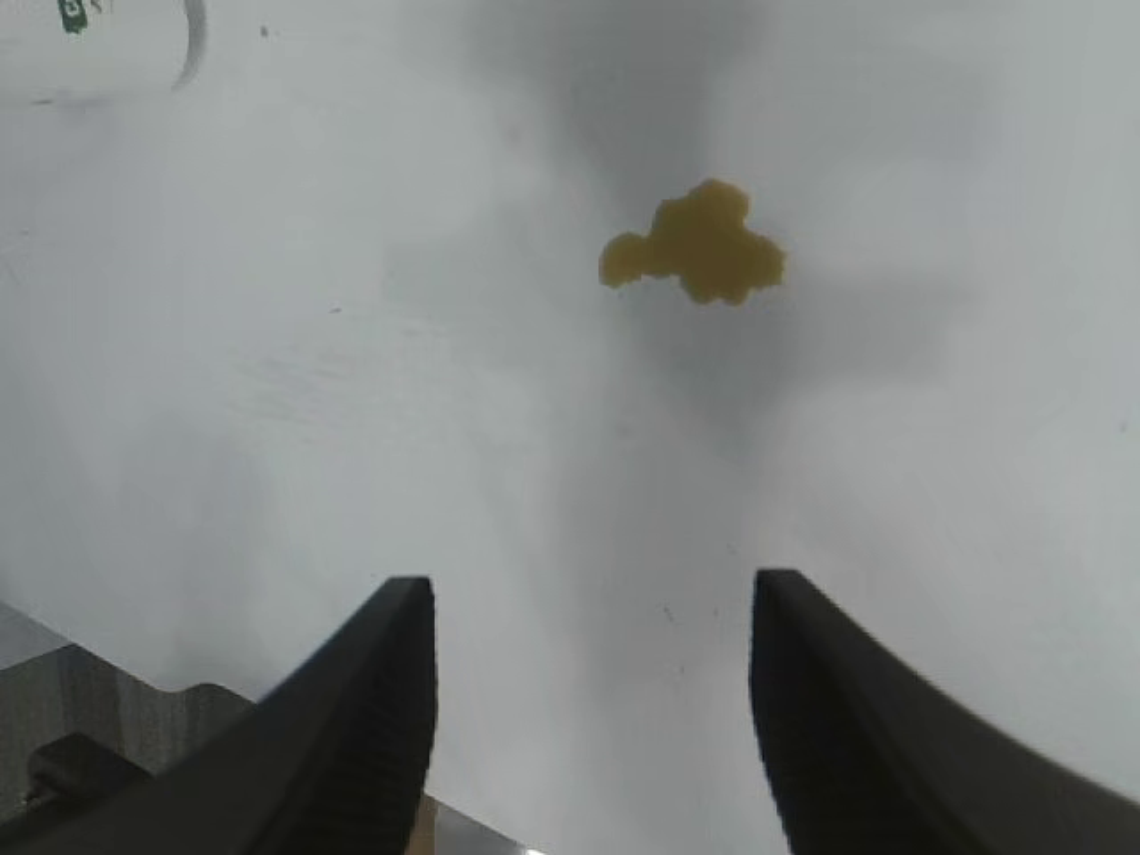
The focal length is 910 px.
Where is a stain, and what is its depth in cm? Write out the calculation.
Location: (699, 241)
Edges: (660, 205), (710, 301)
Size in pixels = sqrt((710 - 660)^2 + (301 - 205)^2) = 108 px
Physical size ≈ 3.7 cm
Distance = focal length * physical size / size in pixels = 910 * 3.7 / 108 = 31.2 cm
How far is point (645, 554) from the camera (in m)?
0.324
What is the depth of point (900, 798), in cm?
7.2
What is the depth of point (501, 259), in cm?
34.2
